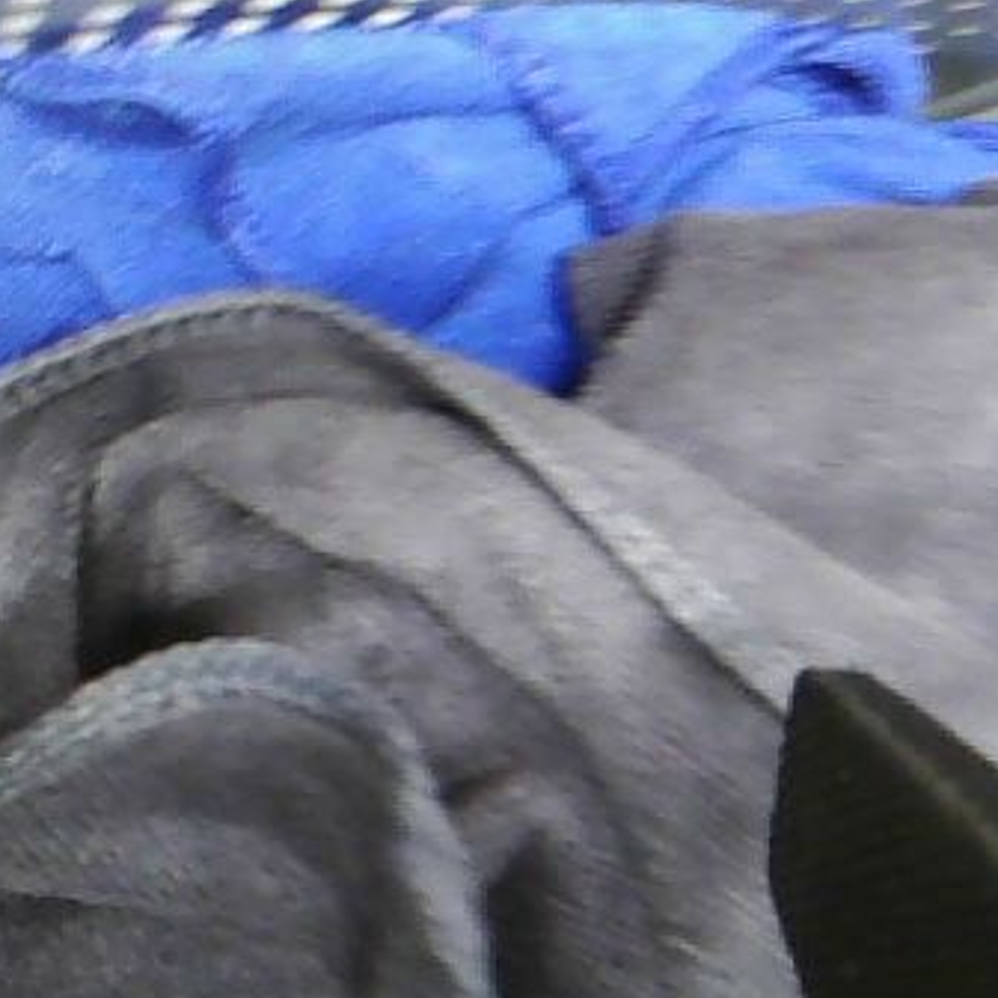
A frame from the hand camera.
Query: Can you tell me whether moving the gripper 5 inches forward would bring its fingertips beyond the blue cloth near <417, 170>?
Result: yes
Query: which vertical way in the frame should the gripper move to stay clear of the blue cloth near <417, 170>?
Result: down
